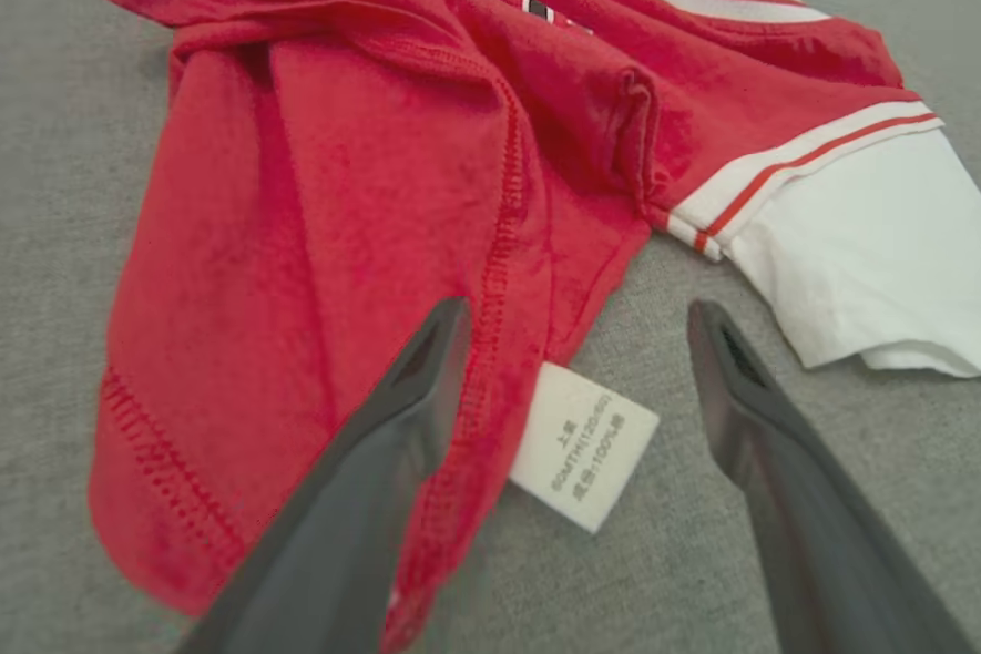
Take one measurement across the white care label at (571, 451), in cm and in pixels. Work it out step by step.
Actual size ~ 2.6 cm
Edge pixels: (545, 503), (605, 387)
Size in the image = sqrt((605 - 545)**2 + (503 - 387)**2) = 131 px
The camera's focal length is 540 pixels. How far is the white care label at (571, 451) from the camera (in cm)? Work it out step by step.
Distance = focal length * actual size / size in the image = 540 * 2.6 / 131 = 10.7 cm
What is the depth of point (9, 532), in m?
0.098
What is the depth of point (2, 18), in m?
0.189
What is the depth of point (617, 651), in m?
0.109
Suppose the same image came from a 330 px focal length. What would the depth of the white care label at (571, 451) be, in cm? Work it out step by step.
Distance = focal length * actual size / size in the image = 330 * 2.6 / 131 = 6.5 cm
